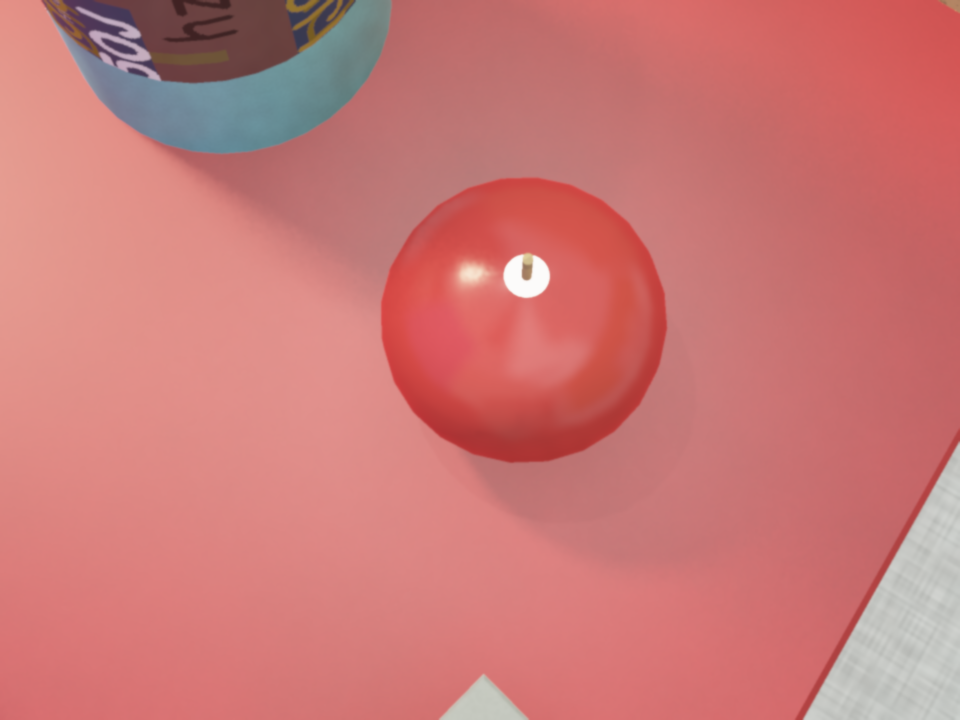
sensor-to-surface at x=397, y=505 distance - 366 millimetres
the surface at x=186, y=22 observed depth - 328 millimetres
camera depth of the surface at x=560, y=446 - 333 millimetres
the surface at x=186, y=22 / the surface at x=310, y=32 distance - 34 millimetres
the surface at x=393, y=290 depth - 334 millimetres
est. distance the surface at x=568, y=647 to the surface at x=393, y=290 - 96 millimetres
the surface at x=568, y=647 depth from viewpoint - 356 millimetres
